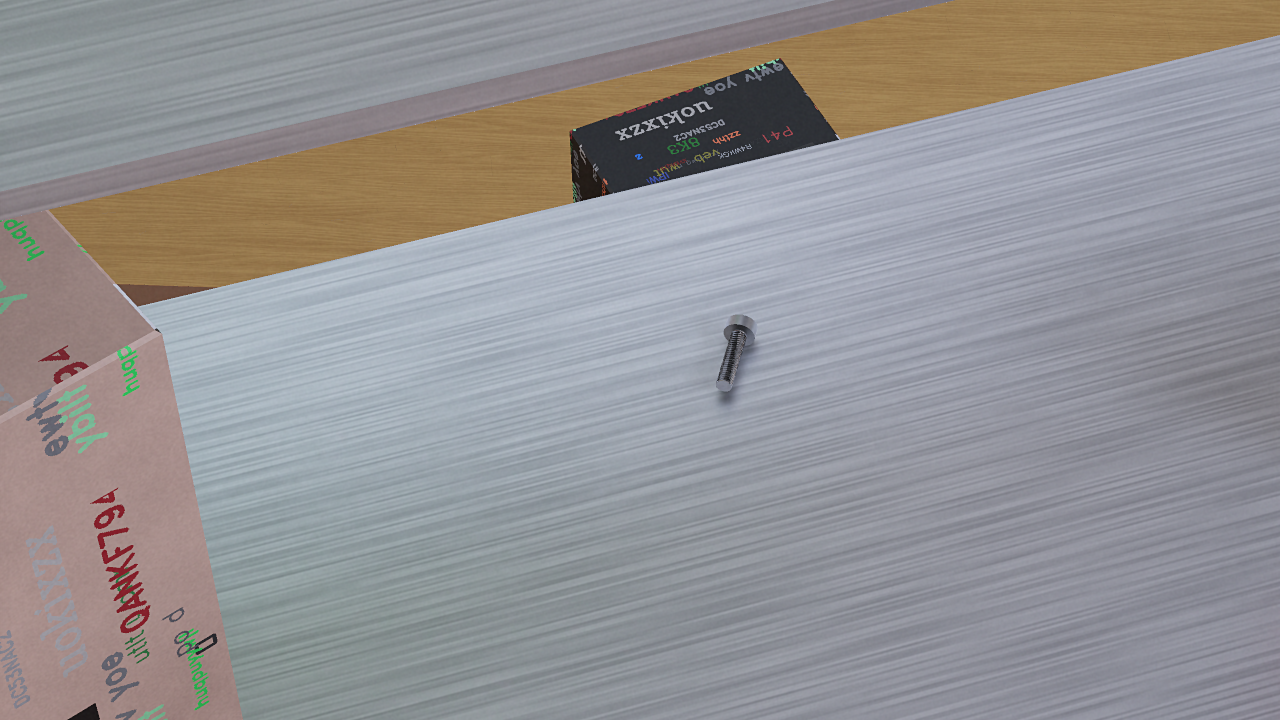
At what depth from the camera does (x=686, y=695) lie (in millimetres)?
672

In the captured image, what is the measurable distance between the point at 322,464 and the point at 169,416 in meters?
0.188

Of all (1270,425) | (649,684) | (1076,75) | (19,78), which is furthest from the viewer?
(1076,75)

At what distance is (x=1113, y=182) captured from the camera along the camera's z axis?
2.528 feet

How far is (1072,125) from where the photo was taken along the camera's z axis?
0.784 m

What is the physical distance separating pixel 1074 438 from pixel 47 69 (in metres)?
0.329

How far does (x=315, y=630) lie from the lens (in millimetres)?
686

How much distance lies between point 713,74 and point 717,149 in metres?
1.535

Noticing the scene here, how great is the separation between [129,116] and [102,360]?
7.5 cm

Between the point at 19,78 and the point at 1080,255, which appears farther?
the point at 1080,255

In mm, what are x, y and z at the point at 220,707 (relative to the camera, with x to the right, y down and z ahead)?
(-80, 66, 592)

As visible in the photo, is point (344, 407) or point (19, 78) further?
point (344, 407)

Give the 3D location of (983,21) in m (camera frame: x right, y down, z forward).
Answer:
(0.267, -0.264, 2.417)

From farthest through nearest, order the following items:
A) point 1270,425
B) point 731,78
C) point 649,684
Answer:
1. point 731,78
2. point 1270,425
3. point 649,684

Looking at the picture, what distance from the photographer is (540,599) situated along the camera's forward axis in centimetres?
69.0

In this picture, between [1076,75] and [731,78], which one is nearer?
[731,78]

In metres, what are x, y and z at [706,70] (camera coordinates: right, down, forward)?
(0.051, -0.223, 2.388)

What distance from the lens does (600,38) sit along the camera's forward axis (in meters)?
0.454

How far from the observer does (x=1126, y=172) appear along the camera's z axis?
77.3cm

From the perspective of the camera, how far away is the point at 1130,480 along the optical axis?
70.8cm

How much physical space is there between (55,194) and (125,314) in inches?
3.10

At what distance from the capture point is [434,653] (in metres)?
0.681

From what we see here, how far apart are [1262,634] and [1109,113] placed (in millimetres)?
164
